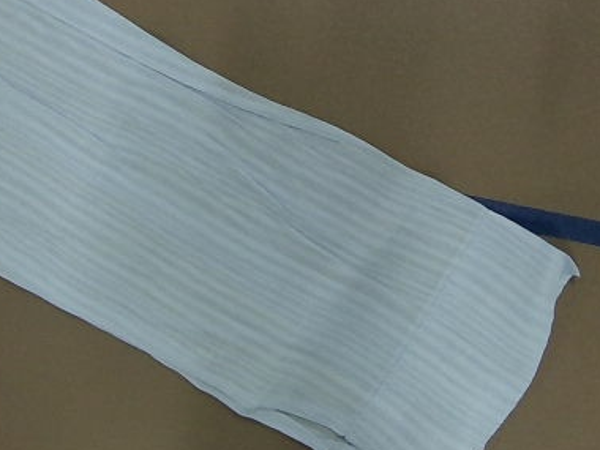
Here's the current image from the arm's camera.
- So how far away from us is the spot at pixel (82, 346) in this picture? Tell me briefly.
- Somewhere near 32.1cm.
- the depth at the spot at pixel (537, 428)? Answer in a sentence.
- I'd estimate 29.7cm.
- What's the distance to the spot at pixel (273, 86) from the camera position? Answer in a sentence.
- It's 30.3cm away.
